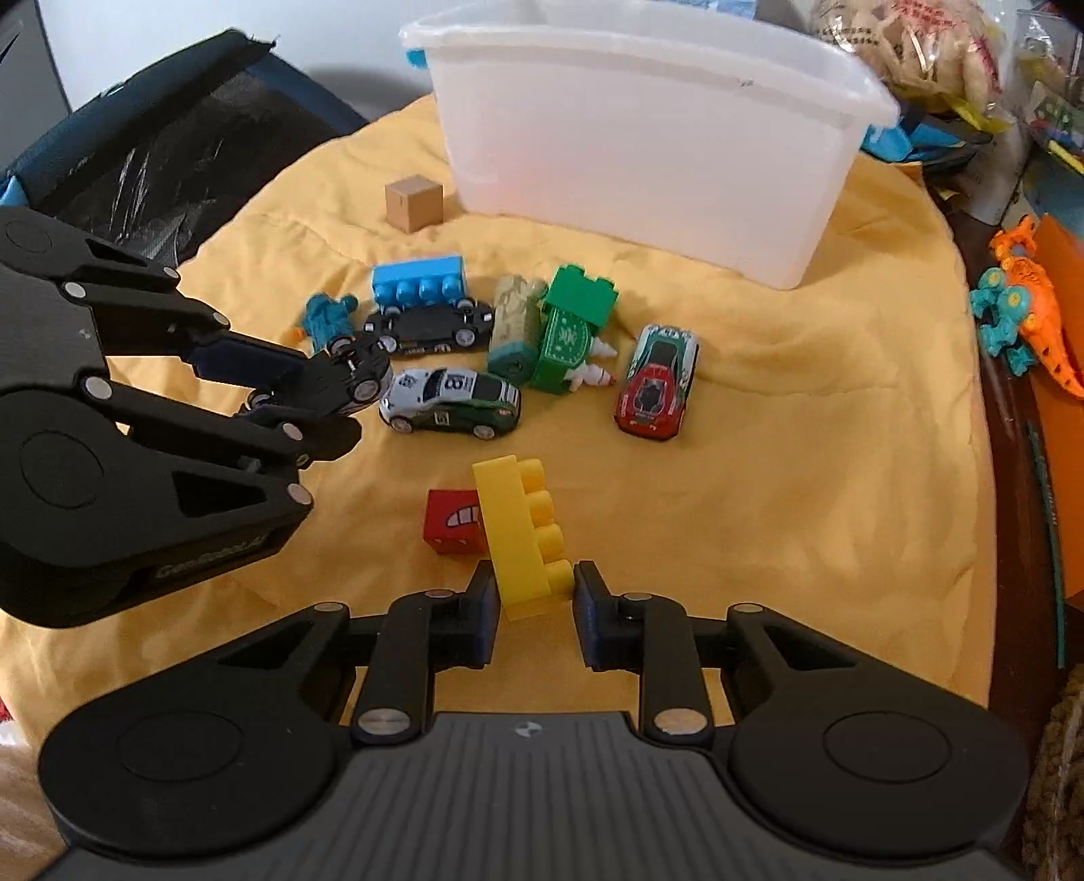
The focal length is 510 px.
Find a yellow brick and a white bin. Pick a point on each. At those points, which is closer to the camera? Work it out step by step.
Yellow brick: at (522, 536), depth ≈ 13.4 cm
White bin: at (644, 156), depth ≈ 23.0 cm
Depths: 13.4 < 23.0
Closer to the camera: yellow brick
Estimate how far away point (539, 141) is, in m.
0.244
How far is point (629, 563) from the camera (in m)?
0.180
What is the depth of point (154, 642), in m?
0.157
